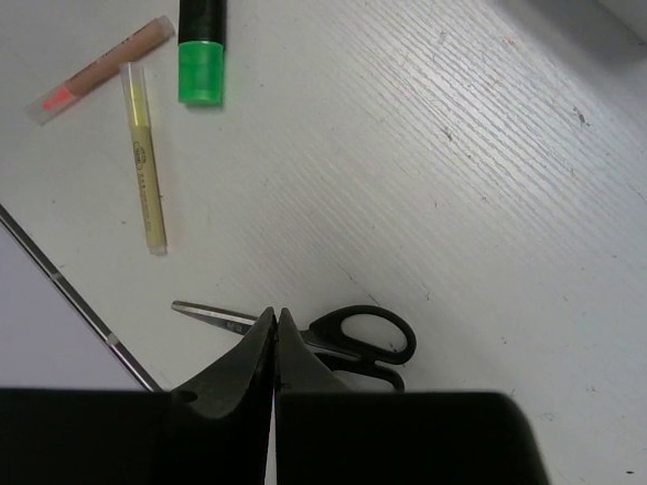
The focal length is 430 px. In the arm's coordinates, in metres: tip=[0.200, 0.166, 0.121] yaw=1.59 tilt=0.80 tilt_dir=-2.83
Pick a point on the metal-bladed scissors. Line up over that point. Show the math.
Metal-bladed scissors: pixel (324, 335)
Where the gripper would land: (337, 276)
Gap right in the image: about -0.006 m
Gap up in the image: about -0.036 m
Image right, in the arm's axes = (cos(yaw), sin(yaw)) = (cos(1.59), sin(1.59)) = (-0.019, 1.000)
Image up, in the arm's axes = (-sin(yaw), cos(yaw)) = (-1.000, -0.019)
Move = gap right * image right + gap up * image up = -0.006 * (-0.019, 1.000) + (-0.036) * (-1.000, -0.019) = (0.036, -0.005) m
Goal = tip + move = (0.200, 0.166) + (0.036, -0.005) = (0.236, 0.161) m
Distance to move = sqrt(0.036^2 + (-0.005)^2) = 0.036 m
Lined up before the move (within 0.02 m)? 0.036 >= 0.02, so no
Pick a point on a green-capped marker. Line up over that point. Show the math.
Green-capped marker: pixel (207, 19)
Where the gripper would land: (337, 276)
Gap right in the image: about -0.073 m
Gap up in the image: about 0.144 m
Image right, in the arm's axes = (cos(yaw), sin(yaw)) = (cos(1.59), sin(1.59)) = (-0.019, 1.000)
Image up, in the arm's axes = (-sin(yaw), cos(yaw)) = (-1.000, -0.019)
Move = gap right * image right + gap up * image up = -0.073 * (-0.019, 1.000) + 0.144 * (-1.000, -0.019) = (-0.143, -0.076) m
Goal = tip + move = (0.200, 0.166) + (-0.143, -0.076) = (0.057, 0.090) m
Distance to move = sqrt((-0.143)^2 + (-0.076)^2) = 0.162 m
Lined up before the move (within 0.02 m)? 0.162 >= 0.02, so no
